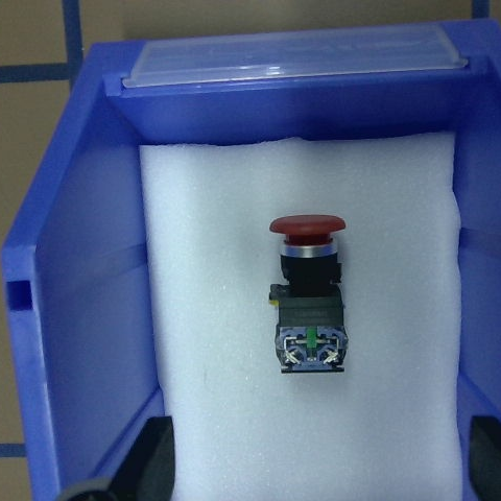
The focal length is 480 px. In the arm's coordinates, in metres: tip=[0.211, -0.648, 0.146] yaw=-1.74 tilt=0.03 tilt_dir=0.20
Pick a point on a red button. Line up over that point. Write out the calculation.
Red button: at (310, 229)
Where the gripper would land: (316, 353)
Error right in the image ≈ -0.002 m
Error up in the image ≈ 0.063 m
Image right, in the arm's axes = (cos(yaw), sin(yaw)) = (cos(-1.74), sin(-1.74)) = (-0.168, -0.986)
Image up, in the arm's axes = (-sin(yaw), cos(yaw)) = (0.986, -0.168)
Move = error right * image right + error up * image up = -0.002 * (-0.168, -0.986) + 0.063 * (0.986, -0.168) = (0.062, -0.009) m
New position = tip + move = (0.211, -0.648) + (0.062, -0.009) = (0.273, -0.657) m
Distance to move = sqrt(0.062^2 + (-0.009)^2) = 0.063 m
Lined up before moving (within 0.02 m)? 0.063 >= 0.02, so no
